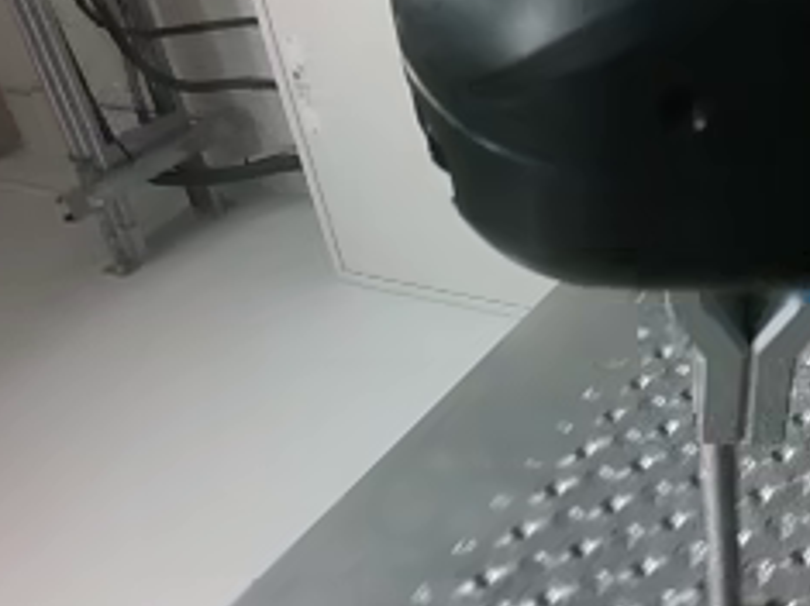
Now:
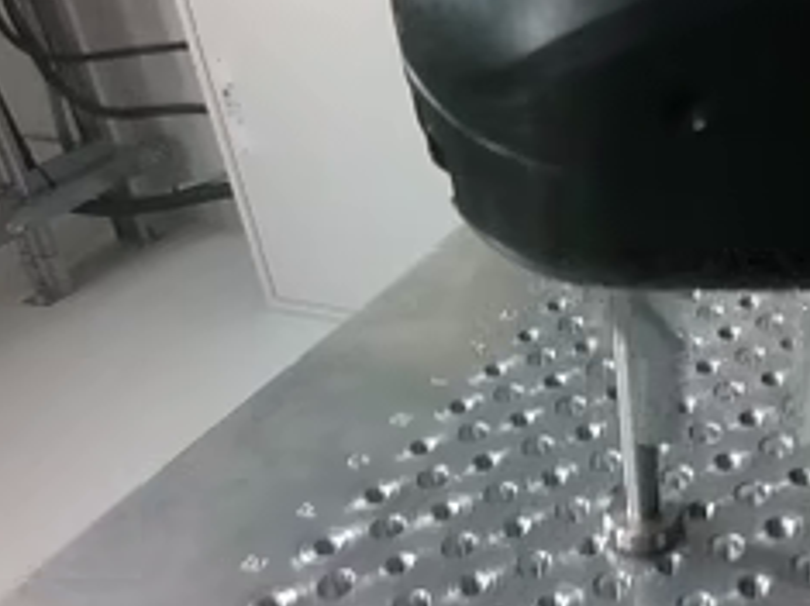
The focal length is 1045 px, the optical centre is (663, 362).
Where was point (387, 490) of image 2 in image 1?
[493, 577]
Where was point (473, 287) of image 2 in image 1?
[563, 358]
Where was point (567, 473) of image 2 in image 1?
[655, 564]
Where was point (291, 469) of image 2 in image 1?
[406, 550]
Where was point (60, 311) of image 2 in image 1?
[137, 282]
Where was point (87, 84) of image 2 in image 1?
[161, 57]
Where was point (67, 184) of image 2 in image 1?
[143, 156]
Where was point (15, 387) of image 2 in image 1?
[97, 355]
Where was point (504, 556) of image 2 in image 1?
out of view
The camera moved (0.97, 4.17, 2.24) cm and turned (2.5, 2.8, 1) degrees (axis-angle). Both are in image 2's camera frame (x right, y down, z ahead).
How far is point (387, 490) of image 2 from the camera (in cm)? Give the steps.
In image 1: (493, 577)
Lens distortion: small
With the camera's turn undone = (493, 577) rotated by (-2.5, -2.8, -1) degrees = (442, 631)
Parallax in y = 631 - 490 = 141 px
Pixels from centre = 631 - 362 = 269 px
Depth = (focal length * move down - pixels from centre * move ahead) / parallax = (1045 * 4.17 - 269 * 2.24) / 141 = (4357.65 - 602.56) / 141 = 3755.09 / 141 = 26.6 cm
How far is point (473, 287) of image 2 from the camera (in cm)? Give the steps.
In image 1: (563, 358)
Lens distortion: small
With the camera's turn undone = (563, 358) rotated by (-2.5, -2.8, -1) degrees = (511, 406)
Parallax in y = 406 - 287 = 119 px
Pixels from centre = 406 - 362 = 44 px
Depth = (focal length * move down - pixels from centre * move ahead) / parallax = (1045 * 4.17 - 44 * 2.24) / 119 = (4357.65 - 98.56) / 119 = 4259.09 / 119 = 35.8 cm
